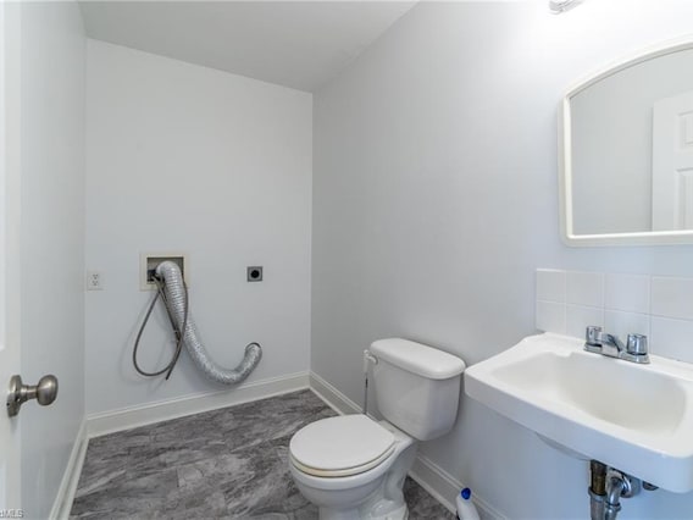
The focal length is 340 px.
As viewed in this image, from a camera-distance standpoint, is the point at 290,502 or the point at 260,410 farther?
the point at 260,410

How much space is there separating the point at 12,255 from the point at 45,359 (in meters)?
0.92

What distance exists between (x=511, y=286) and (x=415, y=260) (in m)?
0.55

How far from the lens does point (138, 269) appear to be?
227 cm

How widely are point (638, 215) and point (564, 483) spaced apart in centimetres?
91

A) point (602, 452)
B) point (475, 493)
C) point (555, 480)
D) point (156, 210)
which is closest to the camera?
point (602, 452)

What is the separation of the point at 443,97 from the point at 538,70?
458 mm

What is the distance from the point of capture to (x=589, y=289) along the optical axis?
3.50 ft

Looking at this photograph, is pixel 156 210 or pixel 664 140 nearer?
pixel 664 140

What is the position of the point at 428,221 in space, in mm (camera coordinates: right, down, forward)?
(412, -192, 1675)

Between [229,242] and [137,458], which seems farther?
[229,242]

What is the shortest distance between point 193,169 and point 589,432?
2.52 metres

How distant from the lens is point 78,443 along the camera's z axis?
6.39ft

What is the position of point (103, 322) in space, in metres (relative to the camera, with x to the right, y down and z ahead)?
(-1.51, 0.39, 2.19)

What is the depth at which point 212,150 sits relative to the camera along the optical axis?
2.45 metres

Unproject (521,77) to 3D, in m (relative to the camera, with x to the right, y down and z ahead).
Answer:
(0.67, -0.69, 1.26)

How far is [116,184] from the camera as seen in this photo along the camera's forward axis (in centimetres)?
220

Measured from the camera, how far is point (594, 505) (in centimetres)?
90

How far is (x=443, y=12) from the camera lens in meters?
1.58

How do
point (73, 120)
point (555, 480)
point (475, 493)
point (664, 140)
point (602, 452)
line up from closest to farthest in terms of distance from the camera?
1. point (602, 452)
2. point (664, 140)
3. point (555, 480)
4. point (475, 493)
5. point (73, 120)

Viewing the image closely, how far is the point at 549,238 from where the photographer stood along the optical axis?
119 cm

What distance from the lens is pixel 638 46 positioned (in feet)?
3.12

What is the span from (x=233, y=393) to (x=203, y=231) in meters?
1.21
